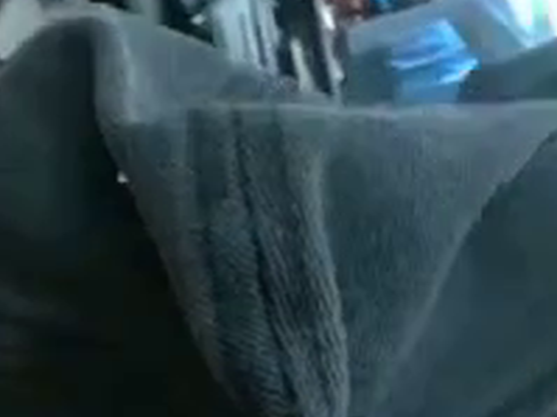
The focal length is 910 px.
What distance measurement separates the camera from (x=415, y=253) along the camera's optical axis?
0.11m

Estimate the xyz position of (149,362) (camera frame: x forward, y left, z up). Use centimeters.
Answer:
(11.3, 1.6, -2.0)

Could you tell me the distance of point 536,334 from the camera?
130 mm

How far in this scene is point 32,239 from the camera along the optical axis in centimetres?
11.5

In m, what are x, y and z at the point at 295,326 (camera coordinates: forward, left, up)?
(0.100, -0.002, -0.013)

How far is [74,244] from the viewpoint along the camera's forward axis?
0.379 feet

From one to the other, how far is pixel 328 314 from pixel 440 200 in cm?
2.6

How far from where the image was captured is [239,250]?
103mm

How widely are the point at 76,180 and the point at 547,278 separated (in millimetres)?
68

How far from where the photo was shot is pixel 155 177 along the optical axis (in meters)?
0.11

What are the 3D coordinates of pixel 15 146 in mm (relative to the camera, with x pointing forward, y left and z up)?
(117, 34, 8)

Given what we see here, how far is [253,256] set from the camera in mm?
103

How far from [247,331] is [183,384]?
0.70 inches

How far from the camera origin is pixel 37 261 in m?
0.12

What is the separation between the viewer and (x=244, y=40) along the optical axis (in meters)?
1.20
